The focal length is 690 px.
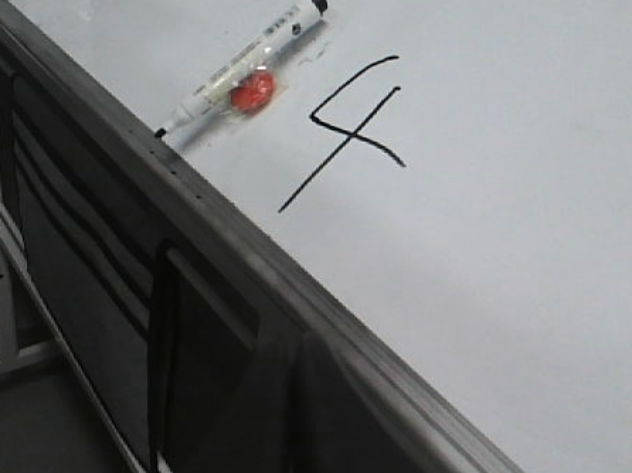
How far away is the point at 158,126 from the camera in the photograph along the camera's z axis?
456mm

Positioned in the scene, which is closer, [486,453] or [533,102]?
[486,453]

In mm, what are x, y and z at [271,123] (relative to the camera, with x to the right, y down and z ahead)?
(-26, -66, 405)

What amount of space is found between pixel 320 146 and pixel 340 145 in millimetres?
12

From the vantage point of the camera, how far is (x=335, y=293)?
0.33m

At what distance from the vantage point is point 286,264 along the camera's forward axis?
351mm

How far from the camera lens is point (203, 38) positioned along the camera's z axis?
1.560ft

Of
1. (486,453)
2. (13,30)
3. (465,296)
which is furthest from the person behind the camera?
(13,30)

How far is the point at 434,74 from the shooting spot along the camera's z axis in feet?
1.19

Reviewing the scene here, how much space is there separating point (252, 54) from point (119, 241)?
25.8cm

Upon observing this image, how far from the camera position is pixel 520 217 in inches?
12.00

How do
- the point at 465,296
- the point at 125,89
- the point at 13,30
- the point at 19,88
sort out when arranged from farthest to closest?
the point at 19,88 > the point at 13,30 > the point at 125,89 > the point at 465,296

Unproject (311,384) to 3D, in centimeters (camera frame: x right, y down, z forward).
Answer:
(-0.1, 2.0, 9.5)

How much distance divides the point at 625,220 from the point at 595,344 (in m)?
0.05

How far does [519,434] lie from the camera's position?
0.27 metres

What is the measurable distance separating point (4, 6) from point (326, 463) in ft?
2.24

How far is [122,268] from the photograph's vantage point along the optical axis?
60.3cm

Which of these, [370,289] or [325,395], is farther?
[370,289]

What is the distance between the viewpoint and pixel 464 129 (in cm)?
33.9

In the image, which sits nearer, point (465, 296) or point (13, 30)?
point (465, 296)

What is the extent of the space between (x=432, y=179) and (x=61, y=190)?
486mm

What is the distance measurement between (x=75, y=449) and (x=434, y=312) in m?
1.05

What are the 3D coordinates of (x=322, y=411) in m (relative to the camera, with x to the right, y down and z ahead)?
(0.001, 0.022, 0.088)
